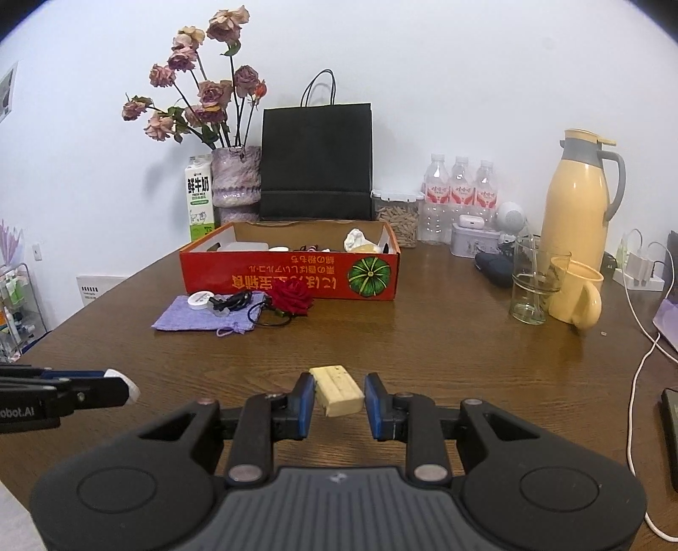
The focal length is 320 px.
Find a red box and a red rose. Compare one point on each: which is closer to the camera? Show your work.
Red box: pixel (292, 272), depth ≈ 42.3 cm
Red rose: pixel (291, 297), depth ≈ 37.9 cm
Depths: 37.9 < 42.3
Closer: red rose
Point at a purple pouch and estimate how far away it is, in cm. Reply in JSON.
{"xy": [187, 318], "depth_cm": 37.6}
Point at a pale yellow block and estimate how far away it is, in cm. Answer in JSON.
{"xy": [337, 390], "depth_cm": 13.0}
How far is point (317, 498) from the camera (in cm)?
5.0
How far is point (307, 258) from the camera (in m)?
0.411
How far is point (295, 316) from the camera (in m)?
0.391
